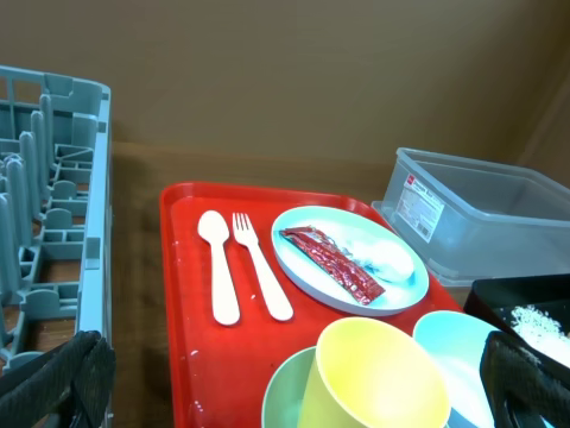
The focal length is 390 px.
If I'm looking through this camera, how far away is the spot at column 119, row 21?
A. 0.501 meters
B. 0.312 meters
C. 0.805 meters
A
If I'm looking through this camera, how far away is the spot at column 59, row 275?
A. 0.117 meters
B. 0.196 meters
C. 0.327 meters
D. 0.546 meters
C
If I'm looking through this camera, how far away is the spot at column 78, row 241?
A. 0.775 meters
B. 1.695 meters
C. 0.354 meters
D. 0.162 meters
C
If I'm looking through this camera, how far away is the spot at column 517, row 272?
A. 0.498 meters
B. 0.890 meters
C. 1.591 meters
A
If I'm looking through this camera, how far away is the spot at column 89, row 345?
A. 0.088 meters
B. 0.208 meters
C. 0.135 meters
A
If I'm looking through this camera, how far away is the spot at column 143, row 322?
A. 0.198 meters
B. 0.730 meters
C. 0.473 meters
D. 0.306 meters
D
